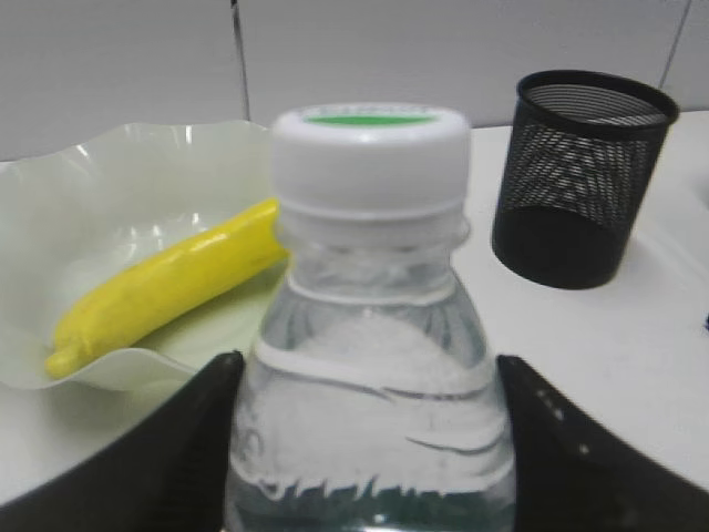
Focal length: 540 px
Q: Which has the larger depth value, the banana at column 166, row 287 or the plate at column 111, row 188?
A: The plate
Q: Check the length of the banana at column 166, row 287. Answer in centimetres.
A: 11.3 centimetres
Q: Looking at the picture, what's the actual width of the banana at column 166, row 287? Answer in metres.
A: 0.032 metres
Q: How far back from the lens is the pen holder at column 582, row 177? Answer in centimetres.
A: 28.6 centimetres
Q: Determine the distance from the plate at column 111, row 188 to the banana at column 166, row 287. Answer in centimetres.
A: 11.0 centimetres
